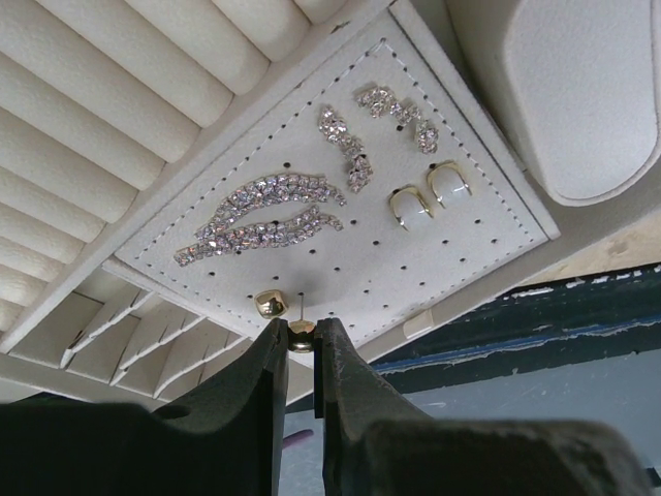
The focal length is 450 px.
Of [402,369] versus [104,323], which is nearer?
[104,323]

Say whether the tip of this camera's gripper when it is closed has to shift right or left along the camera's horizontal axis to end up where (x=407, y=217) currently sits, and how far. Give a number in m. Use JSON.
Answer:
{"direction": "right", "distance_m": 0.029}

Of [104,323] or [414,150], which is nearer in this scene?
[414,150]

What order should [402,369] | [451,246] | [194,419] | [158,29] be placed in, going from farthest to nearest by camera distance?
1. [402,369]
2. [451,246]
3. [158,29]
4. [194,419]

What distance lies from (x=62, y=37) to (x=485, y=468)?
0.367ft

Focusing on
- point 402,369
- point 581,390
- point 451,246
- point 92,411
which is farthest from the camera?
point 581,390

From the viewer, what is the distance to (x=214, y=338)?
0.575 feet

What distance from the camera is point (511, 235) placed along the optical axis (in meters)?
0.145

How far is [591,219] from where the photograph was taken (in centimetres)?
14.0

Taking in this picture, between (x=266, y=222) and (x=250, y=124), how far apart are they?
3.3 cm

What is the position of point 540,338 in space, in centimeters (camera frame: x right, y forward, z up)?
(16.4, 34.3, -7.1)

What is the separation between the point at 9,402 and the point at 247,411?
1.128ft

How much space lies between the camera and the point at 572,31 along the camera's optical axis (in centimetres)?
9.0

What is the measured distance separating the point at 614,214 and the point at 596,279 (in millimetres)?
195

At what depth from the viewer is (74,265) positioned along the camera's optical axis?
135 mm

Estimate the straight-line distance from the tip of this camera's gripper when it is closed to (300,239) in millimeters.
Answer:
32

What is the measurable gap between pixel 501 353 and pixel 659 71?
11.25 inches

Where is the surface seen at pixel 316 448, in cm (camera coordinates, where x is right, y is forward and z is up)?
(-1.4, 43.3, -19.7)

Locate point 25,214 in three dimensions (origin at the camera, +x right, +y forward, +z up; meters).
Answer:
(-0.088, 0.127, 0.010)

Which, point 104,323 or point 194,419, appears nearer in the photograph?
point 194,419

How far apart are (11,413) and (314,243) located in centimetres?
10.8

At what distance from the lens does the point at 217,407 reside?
7.4 centimetres

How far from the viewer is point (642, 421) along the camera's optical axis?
510mm

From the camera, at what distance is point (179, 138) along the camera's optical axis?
11.4 centimetres

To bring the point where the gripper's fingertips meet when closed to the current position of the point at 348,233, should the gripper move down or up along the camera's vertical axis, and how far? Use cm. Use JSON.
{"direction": "up", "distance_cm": 3.1}

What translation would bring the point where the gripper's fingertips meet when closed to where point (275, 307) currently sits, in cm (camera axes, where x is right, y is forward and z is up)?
(-1.2, 0.4, 0.6)

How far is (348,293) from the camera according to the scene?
15.6cm
